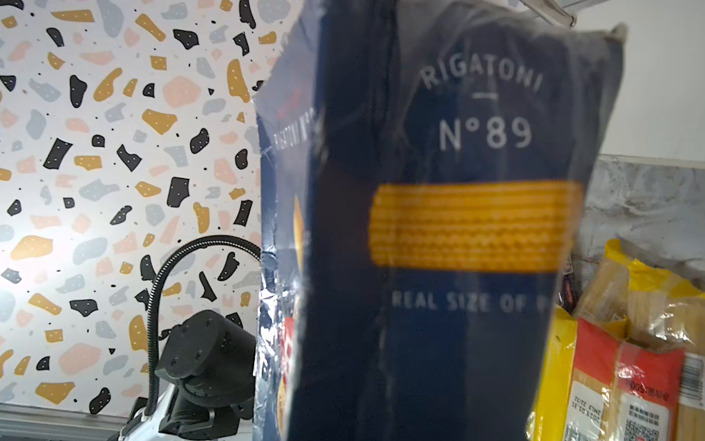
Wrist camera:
The depth of the surface at <4, 236> is 73.2 cm.
In terms of distance to the camera, between the surface at <644, 320> and the surface at <686, 424> the larger belongs to the surface at <644, 320>.
Of the surface at <165, 45> and the surface at <625, 234>, the lower depth value goes to the surface at <625, 234>.
Of the two, the surface at <189, 154> and the surface at <699, 384>, the farther is the surface at <189, 154>.
